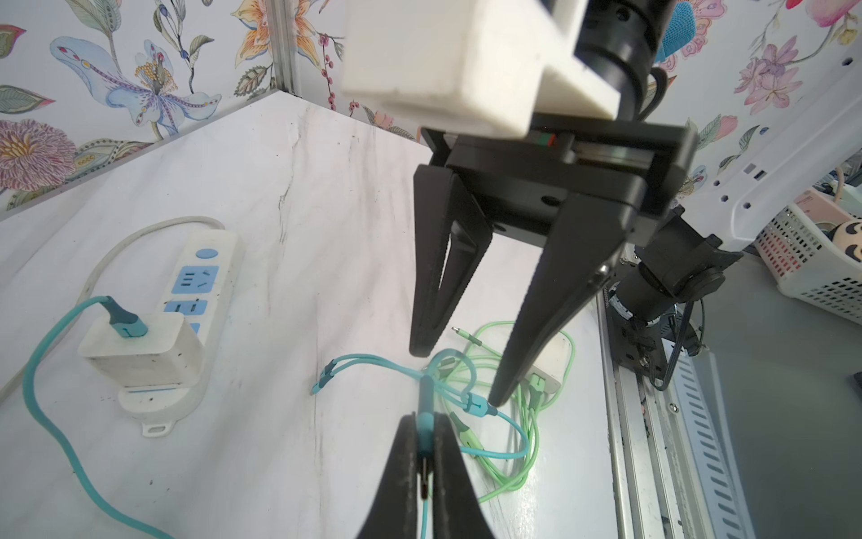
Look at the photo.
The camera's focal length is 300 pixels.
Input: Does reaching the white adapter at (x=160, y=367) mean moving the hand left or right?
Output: left
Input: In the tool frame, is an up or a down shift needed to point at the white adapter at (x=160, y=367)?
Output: down
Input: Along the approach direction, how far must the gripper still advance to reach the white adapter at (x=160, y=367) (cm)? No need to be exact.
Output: 10 cm
